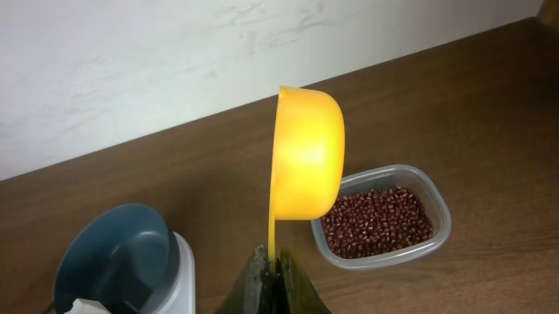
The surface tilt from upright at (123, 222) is 21°.
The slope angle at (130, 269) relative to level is 4°.
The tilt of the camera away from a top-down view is 38°.
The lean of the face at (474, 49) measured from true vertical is 90°.
